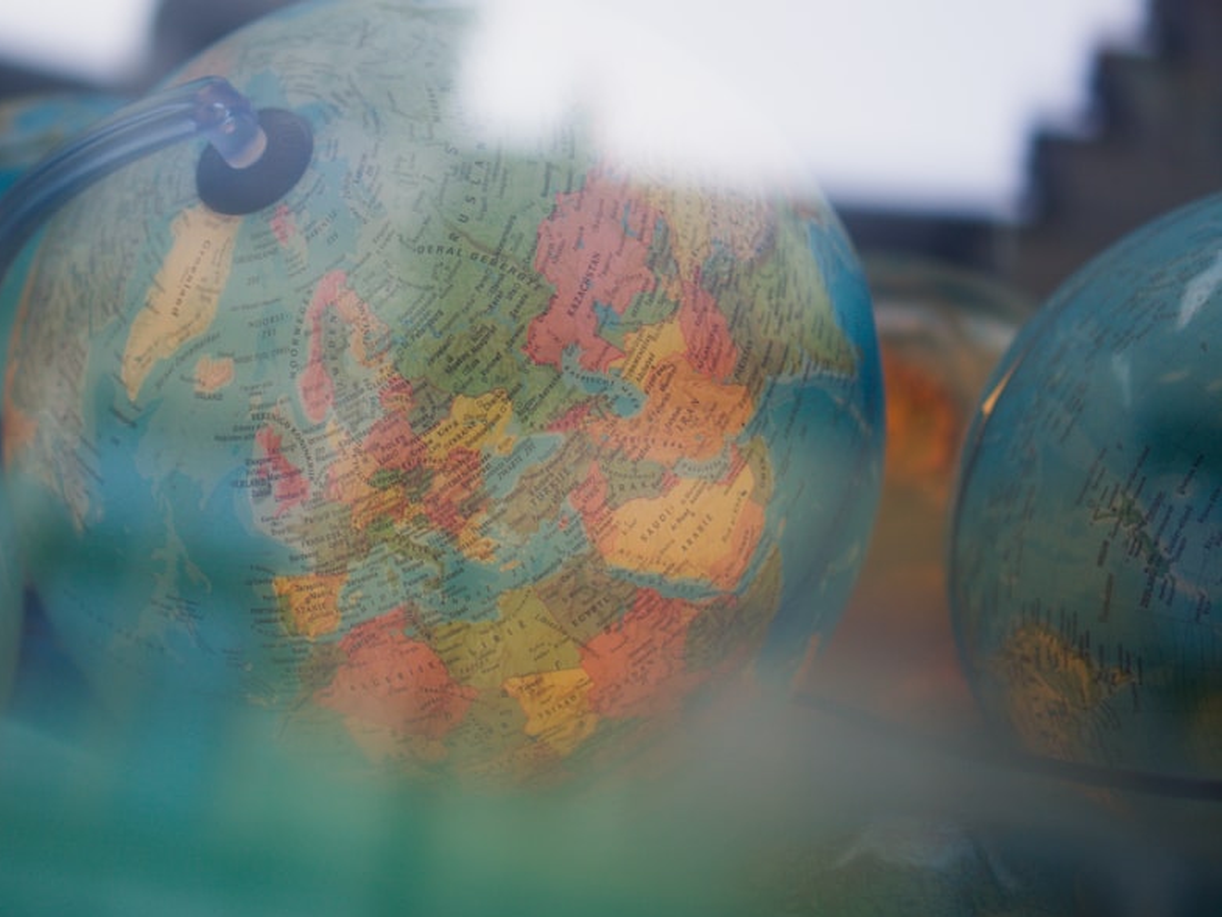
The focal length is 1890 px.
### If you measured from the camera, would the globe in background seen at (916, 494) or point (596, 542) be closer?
Point (596, 542).

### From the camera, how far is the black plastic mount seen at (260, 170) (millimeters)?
623 mm.

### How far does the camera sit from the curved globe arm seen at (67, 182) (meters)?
0.649 m.

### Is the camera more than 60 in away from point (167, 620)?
No.

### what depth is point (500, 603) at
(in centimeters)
61.7 cm.

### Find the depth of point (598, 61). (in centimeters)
65.5 cm.

